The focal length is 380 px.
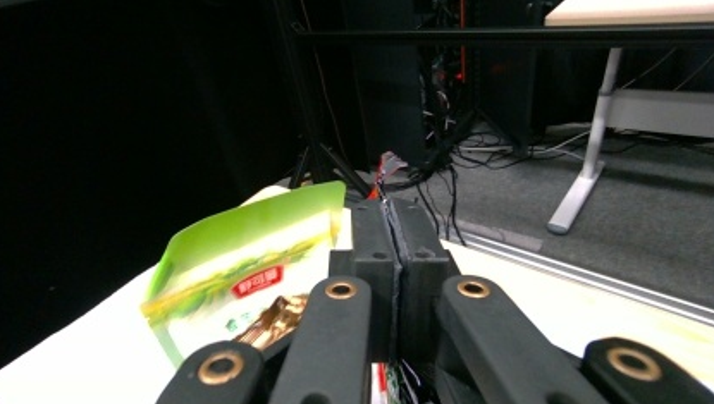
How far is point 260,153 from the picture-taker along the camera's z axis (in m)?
1.497

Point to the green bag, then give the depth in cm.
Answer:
[248, 272], 26.7 cm

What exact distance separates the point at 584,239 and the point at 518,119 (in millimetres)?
576

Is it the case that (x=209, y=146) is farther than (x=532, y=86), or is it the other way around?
(x=532, y=86)

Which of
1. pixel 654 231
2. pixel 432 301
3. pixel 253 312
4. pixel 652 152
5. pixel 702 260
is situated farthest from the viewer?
pixel 652 152

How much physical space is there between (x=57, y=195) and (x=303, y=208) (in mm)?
1076

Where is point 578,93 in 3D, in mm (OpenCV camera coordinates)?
(1069, -523, 1801)

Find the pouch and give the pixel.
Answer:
(384, 165)

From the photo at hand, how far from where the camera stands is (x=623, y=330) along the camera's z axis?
0.367m

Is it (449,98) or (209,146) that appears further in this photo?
(449,98)

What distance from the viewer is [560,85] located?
5.902ft

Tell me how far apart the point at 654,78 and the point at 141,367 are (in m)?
1.889

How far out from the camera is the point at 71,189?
103.6 cm

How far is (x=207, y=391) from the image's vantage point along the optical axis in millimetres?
49

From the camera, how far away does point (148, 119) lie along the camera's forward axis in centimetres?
114.2

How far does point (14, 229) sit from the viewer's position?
962mm

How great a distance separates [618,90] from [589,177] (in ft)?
1.150

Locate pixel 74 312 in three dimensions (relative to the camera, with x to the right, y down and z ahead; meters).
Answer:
(-0.873, 0.341, 1.139)

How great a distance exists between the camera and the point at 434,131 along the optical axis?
1800mm
